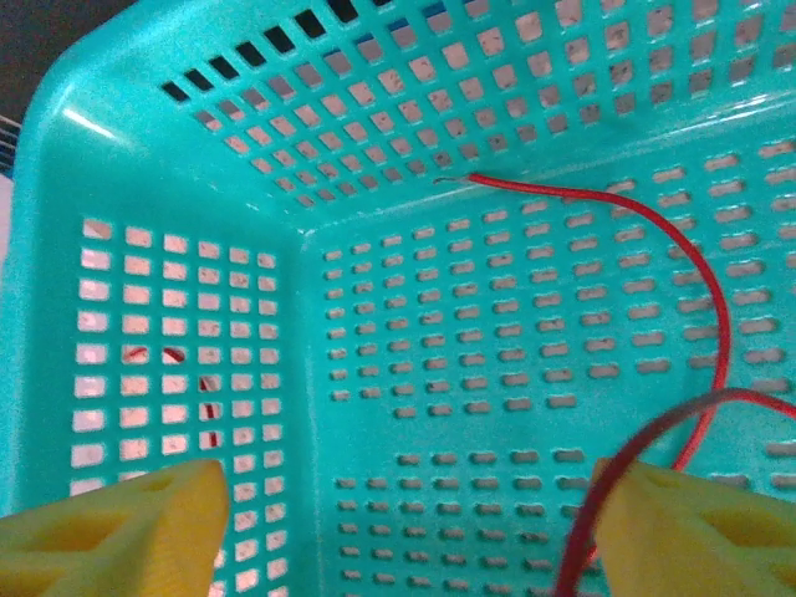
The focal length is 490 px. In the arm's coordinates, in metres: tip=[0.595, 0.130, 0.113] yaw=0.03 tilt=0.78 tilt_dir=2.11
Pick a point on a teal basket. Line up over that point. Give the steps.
Teal basket: pixel (407, 357)
Where the gripper would land: (517, 444)
Offset right in the image ≈ -0.043 m
Offset up in the image ≈ 0.032 m
Image right, in the arm's axes = (cos(yaw), sin(yaw)) = (cos(0.03), sin(0.03)) = (1.000, 0.030)
Image up, in the arm's axes = (-sin(yaw), cos(yaw)) = (-0.030, 1.000)
Move = offset right · image right + offset up · image up = -0.043 · (1.000, 0.030) + 0.032 · (-0.030, 1.000) = (-0.044, 0.031) m
New position = tip + move = (0.595, 0.130) + (-0.044, 0.031) = (0.551, 0.161) m
Length of the move = √((-0.044)² + 0.031²) = 0.054 m
Lined up before moving (within 0.02 m)? 0.054 ≥ 0.02, so no
